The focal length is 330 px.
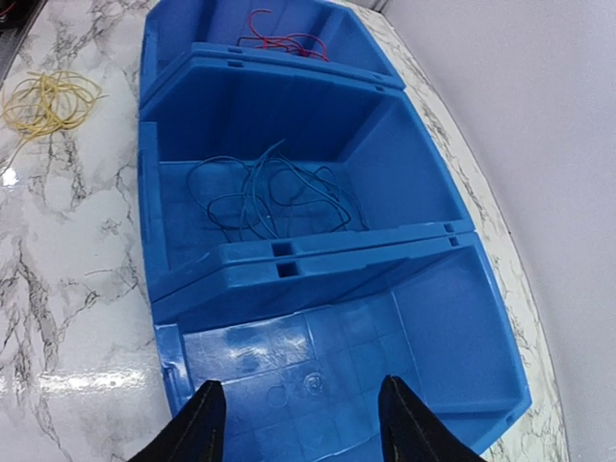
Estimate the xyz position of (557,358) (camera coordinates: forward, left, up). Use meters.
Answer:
(0.408, -0.430, -0.217)

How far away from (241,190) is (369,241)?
5.97 inches

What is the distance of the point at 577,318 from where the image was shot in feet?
1.27

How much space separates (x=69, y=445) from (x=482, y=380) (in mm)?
316

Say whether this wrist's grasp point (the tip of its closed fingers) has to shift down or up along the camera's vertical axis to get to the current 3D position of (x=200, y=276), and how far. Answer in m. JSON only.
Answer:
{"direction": "up", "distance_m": 0.028}

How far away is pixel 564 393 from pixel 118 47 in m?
0.83

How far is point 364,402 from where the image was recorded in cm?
25.6

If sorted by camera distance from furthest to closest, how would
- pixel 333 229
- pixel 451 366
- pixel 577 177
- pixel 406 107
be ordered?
pixel 577 177, pixel 333 229, pixel 406 107, pixel 451 366

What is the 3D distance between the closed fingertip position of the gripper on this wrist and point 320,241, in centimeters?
9.5

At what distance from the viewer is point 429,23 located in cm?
61.1

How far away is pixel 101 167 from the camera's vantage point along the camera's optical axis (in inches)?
10.04

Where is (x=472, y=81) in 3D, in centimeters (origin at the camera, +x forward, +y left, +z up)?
(54.5, -33.5, 28.7)

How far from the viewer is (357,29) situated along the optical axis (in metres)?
0.33

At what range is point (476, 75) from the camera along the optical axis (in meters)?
0.53

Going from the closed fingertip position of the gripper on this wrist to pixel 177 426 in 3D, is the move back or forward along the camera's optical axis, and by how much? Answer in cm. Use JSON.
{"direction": "back", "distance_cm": 2.8}

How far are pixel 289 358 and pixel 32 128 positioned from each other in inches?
12.57

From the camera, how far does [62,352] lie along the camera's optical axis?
0.18 meters

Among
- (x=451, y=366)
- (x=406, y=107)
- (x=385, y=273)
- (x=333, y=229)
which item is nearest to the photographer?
(x=385, y=273)

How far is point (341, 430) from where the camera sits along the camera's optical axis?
0.777 ft

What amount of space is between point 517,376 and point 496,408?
0.03 meters

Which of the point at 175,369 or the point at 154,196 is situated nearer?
the point at 175,369

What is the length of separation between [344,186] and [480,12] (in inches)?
19.97

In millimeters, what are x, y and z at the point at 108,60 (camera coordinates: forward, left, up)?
(308, 224, 196)

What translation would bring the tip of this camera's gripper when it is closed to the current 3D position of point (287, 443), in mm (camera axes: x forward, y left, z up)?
(123, 11, -112)

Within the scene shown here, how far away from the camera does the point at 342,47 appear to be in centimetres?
35.5

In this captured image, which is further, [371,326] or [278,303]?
[371,326]
